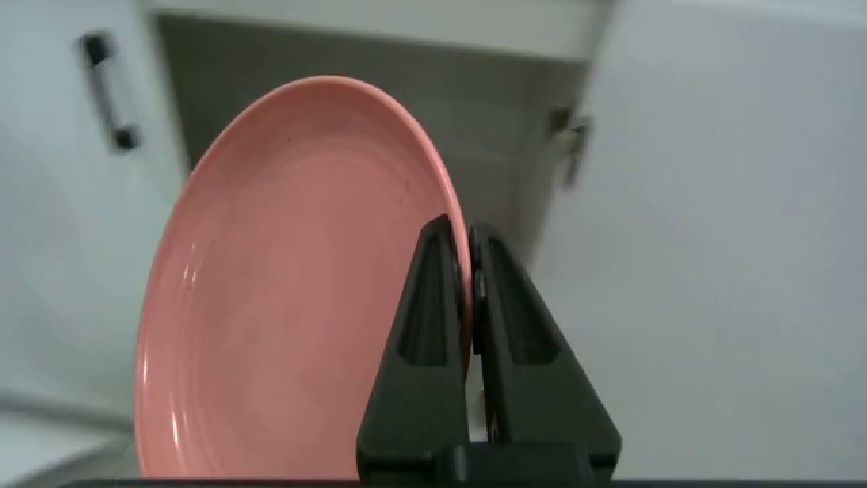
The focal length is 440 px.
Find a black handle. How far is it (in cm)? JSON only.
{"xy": [95, 41], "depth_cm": 33.2}
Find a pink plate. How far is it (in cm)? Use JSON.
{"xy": [317, 190], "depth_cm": 16.2}
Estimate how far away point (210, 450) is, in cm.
16.7
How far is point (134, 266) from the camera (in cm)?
48.0
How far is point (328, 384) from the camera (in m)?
0.151
